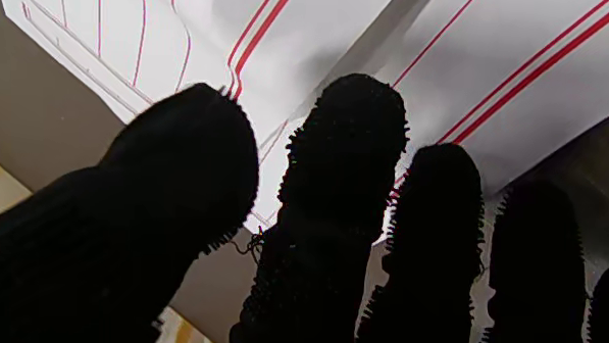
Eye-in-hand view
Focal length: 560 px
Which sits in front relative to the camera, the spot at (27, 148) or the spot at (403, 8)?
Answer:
Of the spot at (27, 148) and the spot at (403, 8), the camera is closer to the spot at (403, 8).
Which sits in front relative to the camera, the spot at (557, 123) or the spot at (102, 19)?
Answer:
Of the spot at (557, 123) and the spot at (102, 19), the camera is closer to the spot at (557, 123).
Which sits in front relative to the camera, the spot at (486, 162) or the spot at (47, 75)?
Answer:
Of the spot at (486, 162) and the spot at (47, 75), the camera is closer to the spot at (486, 162).
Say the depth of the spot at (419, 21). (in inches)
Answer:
From the lens, the spot at (419, 21) is about 4.3 inches away.
